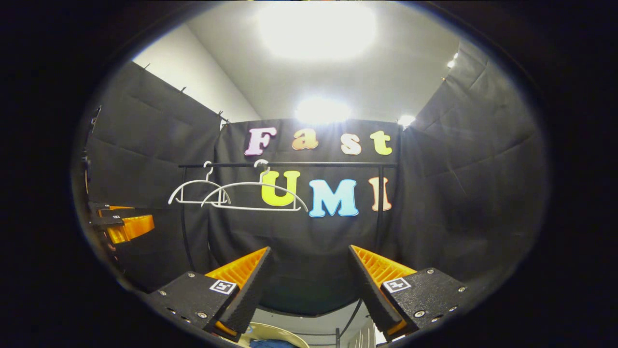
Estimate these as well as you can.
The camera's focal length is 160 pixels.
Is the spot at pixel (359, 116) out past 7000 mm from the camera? No
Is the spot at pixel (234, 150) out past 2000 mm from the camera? No
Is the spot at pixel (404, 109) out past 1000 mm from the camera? Yes
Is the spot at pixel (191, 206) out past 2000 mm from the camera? No
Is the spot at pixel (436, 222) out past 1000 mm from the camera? No
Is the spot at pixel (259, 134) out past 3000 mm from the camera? No
